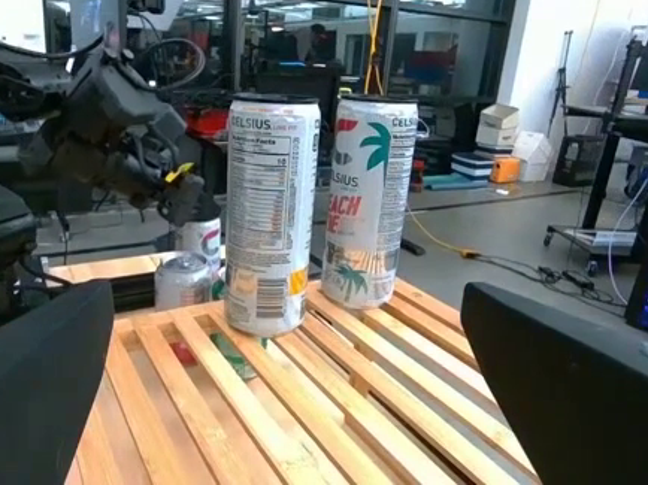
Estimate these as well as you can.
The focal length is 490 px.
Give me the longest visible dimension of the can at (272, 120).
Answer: 0.154 m
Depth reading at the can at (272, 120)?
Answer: 0.281 m
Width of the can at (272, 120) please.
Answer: 0.055 m
